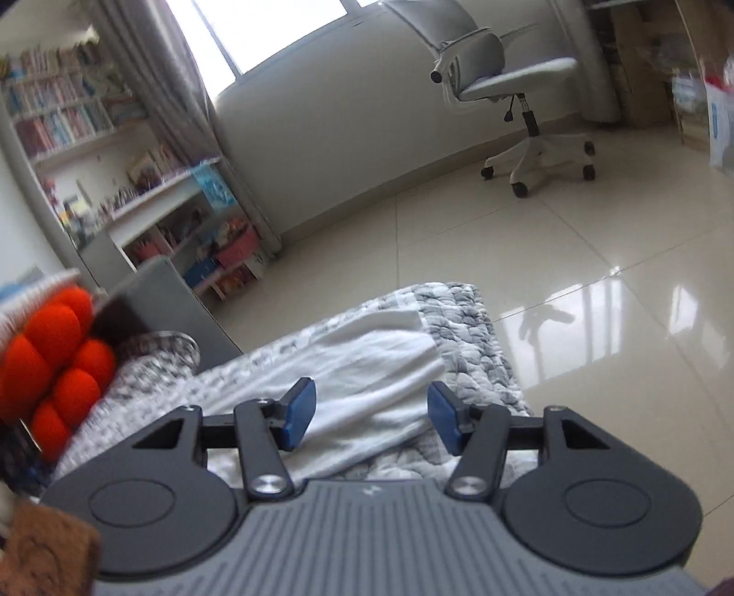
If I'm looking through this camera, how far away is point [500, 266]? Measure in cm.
It's roughly 94 cm from the lens.

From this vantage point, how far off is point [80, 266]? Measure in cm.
About 103 cm.

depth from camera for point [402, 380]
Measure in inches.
Around 8 in.

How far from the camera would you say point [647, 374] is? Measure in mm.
It's 459 mm away.

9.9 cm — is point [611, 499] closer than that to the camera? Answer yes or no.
yes

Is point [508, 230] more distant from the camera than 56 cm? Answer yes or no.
yes

